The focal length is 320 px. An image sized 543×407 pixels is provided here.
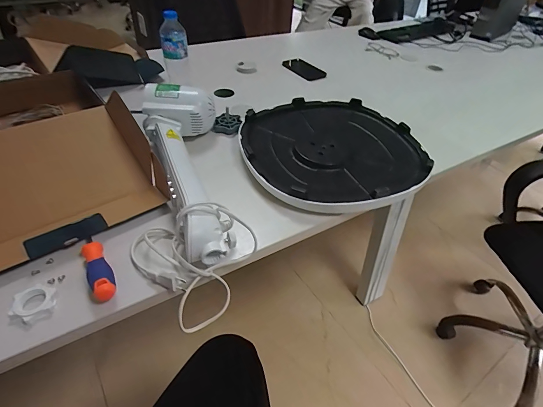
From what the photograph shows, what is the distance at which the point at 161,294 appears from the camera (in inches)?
18.27

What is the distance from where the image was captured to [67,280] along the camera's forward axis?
1.531 ft

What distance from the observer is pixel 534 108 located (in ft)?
4.098

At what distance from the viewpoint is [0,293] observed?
0.455 m

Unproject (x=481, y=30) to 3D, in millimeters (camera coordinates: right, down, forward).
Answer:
(1015, -836, 1547)

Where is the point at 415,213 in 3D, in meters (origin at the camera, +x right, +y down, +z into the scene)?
(0.795, 0.056, 1.766)

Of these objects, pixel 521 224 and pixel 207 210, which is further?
pixel 521 224

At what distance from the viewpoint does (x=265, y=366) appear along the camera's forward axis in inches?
46.53

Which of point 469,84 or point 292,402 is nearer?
point 292,402

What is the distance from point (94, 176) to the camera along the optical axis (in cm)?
62.7

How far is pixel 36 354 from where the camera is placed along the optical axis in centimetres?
40.3

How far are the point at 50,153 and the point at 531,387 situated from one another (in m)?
1.487

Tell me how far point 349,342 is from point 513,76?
4.220 ft

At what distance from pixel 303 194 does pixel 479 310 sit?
1342mm

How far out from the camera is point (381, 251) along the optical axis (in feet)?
4.045

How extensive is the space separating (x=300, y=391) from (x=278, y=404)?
0.289ft

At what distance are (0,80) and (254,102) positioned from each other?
639mm

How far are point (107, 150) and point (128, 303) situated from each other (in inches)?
12.90

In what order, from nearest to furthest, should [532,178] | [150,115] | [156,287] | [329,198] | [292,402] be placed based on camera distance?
[156,287], [329,198], [150,115], [532,178], [292,402]

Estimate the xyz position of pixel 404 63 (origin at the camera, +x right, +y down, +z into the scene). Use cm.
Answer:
(52.9, -55.6, 126.8)

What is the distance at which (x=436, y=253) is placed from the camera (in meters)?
1.673

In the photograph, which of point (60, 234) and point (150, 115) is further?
point (150, 115)

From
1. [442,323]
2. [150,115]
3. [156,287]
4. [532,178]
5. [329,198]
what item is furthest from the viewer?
[442,323]
